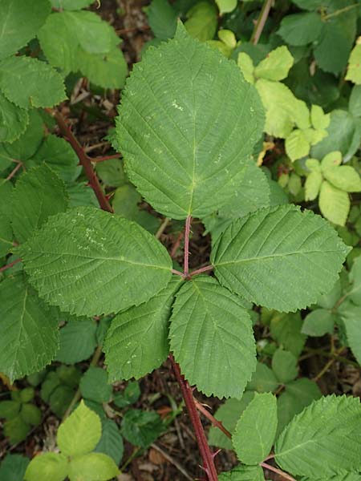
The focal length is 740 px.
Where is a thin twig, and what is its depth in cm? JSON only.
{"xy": [83, 161], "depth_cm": 43.3}
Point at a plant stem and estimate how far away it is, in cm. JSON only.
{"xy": [195, 423], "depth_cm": 34.1}
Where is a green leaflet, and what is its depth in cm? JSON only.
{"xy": [187, 127], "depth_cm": 33.5}
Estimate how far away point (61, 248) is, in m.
0.325
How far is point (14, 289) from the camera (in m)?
0.367
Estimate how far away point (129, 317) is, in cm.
33.6
